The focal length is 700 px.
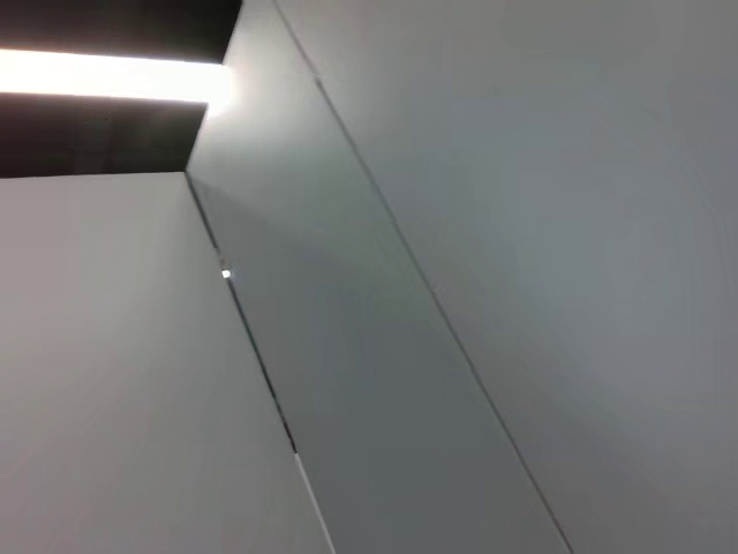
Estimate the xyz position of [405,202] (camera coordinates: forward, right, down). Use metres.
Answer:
(0.754, 0.031, -0.082)

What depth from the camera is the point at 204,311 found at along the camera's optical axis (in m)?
1.107

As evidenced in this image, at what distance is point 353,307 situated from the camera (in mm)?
867

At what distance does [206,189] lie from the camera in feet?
3.872

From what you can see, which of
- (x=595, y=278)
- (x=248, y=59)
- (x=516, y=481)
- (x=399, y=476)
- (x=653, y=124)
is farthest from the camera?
(x=248, y=59)

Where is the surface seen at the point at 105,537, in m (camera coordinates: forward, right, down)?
(0.860, -0.331, 0.316)

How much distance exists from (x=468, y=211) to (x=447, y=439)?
0.249 meters

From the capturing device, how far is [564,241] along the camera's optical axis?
594 mm

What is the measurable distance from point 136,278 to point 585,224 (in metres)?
0.744

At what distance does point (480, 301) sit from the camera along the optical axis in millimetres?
684

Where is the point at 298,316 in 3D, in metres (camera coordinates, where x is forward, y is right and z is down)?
(0.987, -0.112, 0.054)

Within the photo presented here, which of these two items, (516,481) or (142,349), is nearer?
(516,481)

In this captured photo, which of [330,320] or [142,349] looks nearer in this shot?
[330,320]

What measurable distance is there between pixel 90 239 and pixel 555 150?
0.772m

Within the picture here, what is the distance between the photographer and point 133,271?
108.8 cm

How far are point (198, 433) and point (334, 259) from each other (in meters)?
0.330

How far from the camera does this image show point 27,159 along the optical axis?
108.01 inches

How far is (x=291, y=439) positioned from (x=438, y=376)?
38.2 centimetres

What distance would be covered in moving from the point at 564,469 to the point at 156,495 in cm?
54.9

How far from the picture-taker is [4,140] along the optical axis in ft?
8.645

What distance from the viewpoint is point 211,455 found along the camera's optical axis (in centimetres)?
98.0

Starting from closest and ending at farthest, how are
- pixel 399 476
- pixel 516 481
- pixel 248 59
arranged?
pixel 516 481, pixel 399 476, pixel 248 59
